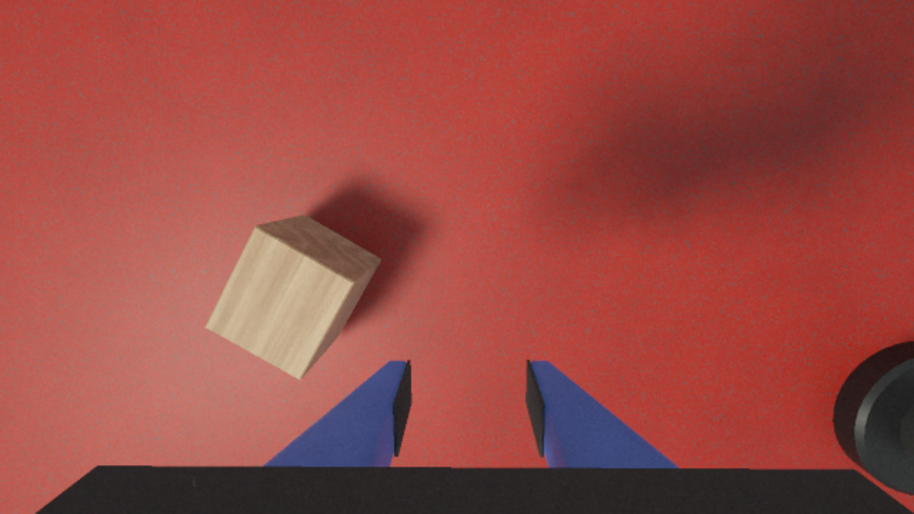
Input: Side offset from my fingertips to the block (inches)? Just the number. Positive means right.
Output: -3.3
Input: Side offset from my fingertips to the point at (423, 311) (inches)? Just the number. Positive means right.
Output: -1.1
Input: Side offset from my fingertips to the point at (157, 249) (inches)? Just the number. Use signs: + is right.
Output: -7.5
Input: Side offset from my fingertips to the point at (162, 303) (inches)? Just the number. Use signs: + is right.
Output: -7.6
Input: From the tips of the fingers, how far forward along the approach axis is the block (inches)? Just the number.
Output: 2.5
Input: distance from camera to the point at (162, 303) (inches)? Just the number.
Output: 11.7
